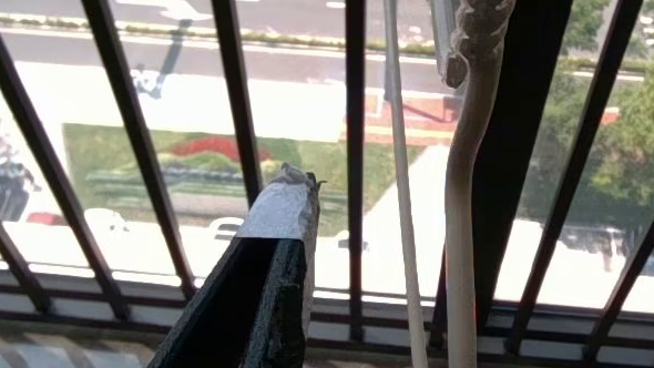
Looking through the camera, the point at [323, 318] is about 120 centimeters away.
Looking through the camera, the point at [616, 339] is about 112 centimeters away.
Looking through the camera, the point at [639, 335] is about 111 centimeters away.
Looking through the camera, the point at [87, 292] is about 122 centimeters away.
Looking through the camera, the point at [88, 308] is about 123 centimeters away.
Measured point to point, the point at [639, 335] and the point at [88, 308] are 91 centimeters apart.
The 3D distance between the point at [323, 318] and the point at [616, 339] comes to 49 centimeters.
